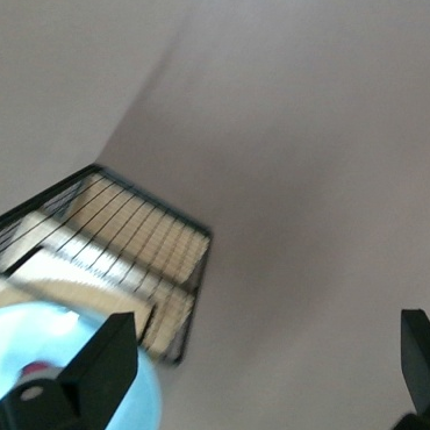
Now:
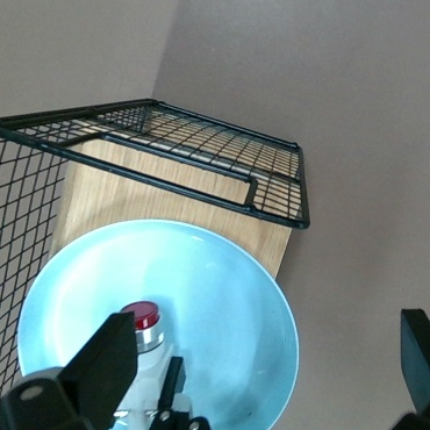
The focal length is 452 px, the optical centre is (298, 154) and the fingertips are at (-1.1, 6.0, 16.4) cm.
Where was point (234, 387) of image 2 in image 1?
out of view
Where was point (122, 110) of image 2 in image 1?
[66, 189]
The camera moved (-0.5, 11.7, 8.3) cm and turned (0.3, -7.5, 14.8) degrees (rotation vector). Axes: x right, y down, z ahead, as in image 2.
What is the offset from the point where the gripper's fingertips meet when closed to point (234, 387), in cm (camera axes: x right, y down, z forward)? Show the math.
In image 1: out of view, so can't triangulate
Depth by eye: about 31.6 cm
Right of the camera: about -4.5 cm
Down from the camera: about 16.5 cm
Offset = (right, down, depth) - fingertips = (-4.5, 16.5, 31.6) - (-1.1, 6.0, 16.4) = (-3.4, 10.5, 15.2) cm
Would closing now pinch that exact spot? no
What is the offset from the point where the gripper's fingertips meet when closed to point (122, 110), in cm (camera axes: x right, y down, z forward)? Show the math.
In image 1: (66, 189)
Lens distortion: small
Without the rotation = (66, 189) rotated by (-0.3, 7.5, -14.8) degrees = (151, 237)
Disparity in y = 237 - 110 = 127 px
Pixels from centre = 237 - 154 = 83 px
Depth = (focal length * move down - pixels from centre * move ahead) / disparity = (452 * 11.7 - 83 * 8.3) / 127 = (5288.4 - 688.9) / 127 = 4599.5 / 127 = 36.2 cm
Right of the camera = (x - centre x) * depth / focal length = (122 - 298) * 36.2 / 452 = -14.1 cm
Down from the camera = (y - centre y) * depth / focal length = (110 - 154) * 36.2 / 452 = -3.5 cm
Offset = (right, down, depth) - fingertips = (-14.1, -3.5, 36.2) - (-1.1, 6.0, 16.4) = (-13.0, -9.5, 19.8) cm
Would closing now pinch that exact spot? no
